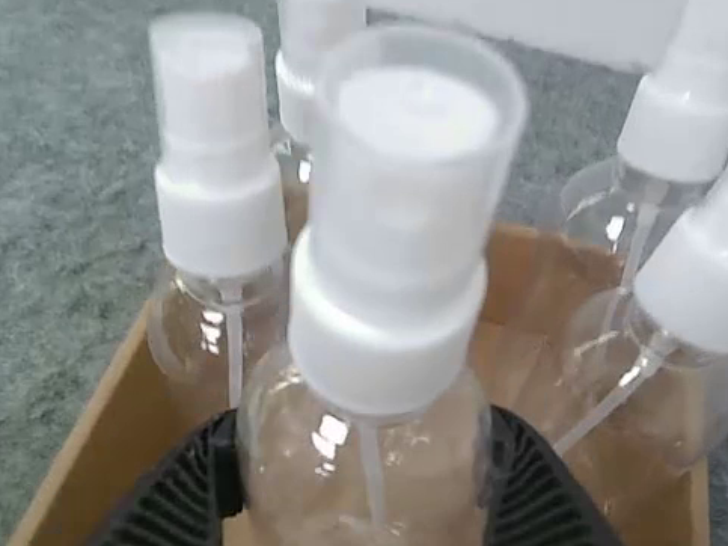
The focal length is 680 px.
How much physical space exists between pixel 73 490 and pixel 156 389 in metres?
0.045

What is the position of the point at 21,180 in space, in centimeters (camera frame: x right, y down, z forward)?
(-16.1, -4.3, 32.9)

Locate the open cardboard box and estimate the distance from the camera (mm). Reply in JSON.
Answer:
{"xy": [76, 475], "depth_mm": 192}

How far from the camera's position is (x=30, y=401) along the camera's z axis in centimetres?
25.5

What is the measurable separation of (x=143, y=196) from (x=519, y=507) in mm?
272

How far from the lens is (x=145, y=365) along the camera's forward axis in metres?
0.221

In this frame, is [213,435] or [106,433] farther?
[106,433]

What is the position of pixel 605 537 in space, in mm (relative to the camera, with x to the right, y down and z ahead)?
(33, 36, 90)

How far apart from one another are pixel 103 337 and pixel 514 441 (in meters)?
0.206

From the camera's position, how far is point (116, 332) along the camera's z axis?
0.278 m

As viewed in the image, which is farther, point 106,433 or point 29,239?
point 29,239

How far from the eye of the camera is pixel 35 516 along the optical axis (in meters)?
0.179

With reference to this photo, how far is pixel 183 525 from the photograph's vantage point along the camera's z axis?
0.096 m

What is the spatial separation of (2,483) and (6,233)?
12.0 cm

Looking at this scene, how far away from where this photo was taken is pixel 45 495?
18.4 centimetres

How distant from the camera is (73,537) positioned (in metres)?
0.191

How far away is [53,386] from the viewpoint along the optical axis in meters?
0.258

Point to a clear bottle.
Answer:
(391,264)
